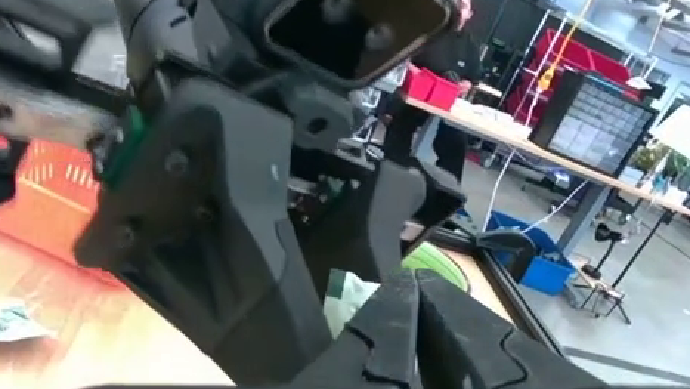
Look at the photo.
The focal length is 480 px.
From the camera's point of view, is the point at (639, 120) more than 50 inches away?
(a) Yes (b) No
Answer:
(a)
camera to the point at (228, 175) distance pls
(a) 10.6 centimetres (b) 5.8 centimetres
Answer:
(a)
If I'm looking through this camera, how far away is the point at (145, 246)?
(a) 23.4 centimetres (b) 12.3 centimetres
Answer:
(b)
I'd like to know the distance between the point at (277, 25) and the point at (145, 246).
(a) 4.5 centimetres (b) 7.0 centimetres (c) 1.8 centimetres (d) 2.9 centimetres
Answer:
(b)
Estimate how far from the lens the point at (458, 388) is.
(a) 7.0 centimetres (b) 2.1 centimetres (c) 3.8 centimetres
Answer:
(a)
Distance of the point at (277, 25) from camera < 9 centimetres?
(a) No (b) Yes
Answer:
(a)
